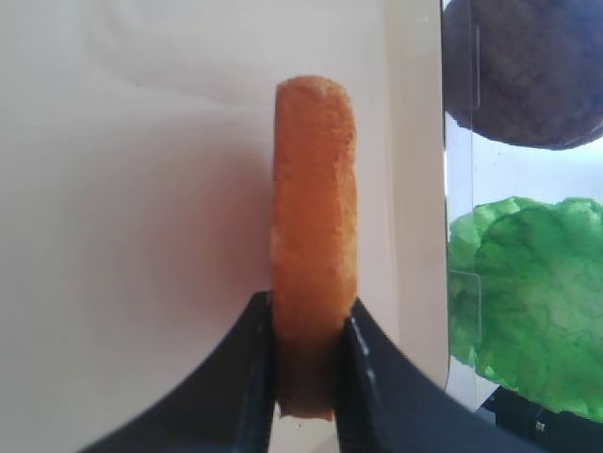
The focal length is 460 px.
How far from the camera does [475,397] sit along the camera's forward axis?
1.060 feet

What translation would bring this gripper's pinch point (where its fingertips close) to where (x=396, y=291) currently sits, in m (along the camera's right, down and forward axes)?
(0.048, 0.017, 0.120)

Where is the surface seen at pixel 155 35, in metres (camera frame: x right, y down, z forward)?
(-0.044, -0.051, 0.141)

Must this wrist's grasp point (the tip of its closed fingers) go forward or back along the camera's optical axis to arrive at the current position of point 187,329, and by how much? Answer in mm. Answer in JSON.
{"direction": "forward", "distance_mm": 36}

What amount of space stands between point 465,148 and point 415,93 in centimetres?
4.1

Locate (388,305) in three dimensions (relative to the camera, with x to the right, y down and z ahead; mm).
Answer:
(44, 51, 238)

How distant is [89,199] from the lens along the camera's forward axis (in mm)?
131

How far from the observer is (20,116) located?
0.389ft

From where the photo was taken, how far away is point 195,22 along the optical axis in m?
0.15

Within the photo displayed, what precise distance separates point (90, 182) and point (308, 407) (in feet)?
0.28

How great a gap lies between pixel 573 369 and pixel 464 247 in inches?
3.24

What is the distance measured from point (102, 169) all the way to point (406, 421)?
0.11 meters

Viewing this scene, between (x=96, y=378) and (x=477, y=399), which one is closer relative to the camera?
(x=96, y=378)

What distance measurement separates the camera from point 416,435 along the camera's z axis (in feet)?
0.20

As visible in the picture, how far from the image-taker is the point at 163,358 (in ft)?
0.50

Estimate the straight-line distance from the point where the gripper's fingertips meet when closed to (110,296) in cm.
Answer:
6.0

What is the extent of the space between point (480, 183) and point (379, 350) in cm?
25.0

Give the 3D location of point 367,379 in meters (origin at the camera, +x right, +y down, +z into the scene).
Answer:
(0.011, 0.029, 0.077)

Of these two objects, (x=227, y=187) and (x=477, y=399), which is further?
(x=477, y=399)

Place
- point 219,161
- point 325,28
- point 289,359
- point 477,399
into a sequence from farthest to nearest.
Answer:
1. point 477,399
2. point 325,28
3. point 219,161
4. point 289,359

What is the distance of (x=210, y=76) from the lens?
0.507ft

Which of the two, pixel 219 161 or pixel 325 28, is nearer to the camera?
pixel 219 161

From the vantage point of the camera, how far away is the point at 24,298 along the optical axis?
0.12m

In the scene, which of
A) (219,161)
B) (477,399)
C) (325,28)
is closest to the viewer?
(219,161)

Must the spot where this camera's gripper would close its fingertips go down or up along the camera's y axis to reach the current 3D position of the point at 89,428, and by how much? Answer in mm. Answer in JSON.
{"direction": "down", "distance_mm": 38}

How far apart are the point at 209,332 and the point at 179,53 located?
0.309ft

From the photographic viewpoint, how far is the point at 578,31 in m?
0.19
